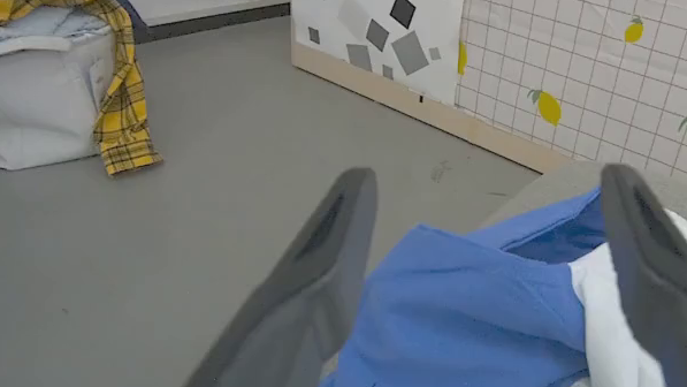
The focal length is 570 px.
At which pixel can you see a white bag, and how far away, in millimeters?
(25, 107), 1149 millimeters

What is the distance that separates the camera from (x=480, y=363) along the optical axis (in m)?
0.267

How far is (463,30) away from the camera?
116.7 cm

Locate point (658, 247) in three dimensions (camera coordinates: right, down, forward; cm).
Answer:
(4.9, 0.9, 8.2)

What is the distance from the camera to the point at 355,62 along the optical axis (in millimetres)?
1447

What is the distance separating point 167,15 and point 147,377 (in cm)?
127.1

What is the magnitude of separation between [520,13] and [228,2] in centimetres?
112.7

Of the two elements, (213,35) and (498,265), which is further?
(213,35)

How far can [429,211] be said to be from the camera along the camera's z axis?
3.564ft

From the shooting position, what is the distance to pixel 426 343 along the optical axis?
0.905 ft

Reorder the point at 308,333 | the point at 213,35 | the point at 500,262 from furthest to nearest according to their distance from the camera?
1. the point at 213,35
2. the point at 500,262
3. the point at 308,333

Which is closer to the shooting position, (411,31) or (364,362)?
(364,362)

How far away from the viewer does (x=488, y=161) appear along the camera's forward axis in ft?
4.022

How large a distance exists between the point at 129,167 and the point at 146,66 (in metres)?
0.579

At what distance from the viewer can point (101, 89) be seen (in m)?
1.218

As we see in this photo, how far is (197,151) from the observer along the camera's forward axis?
1.288 m

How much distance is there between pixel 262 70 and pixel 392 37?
46.0 cm

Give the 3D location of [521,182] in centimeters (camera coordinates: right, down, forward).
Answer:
(37.2, -2.3, 115.8)
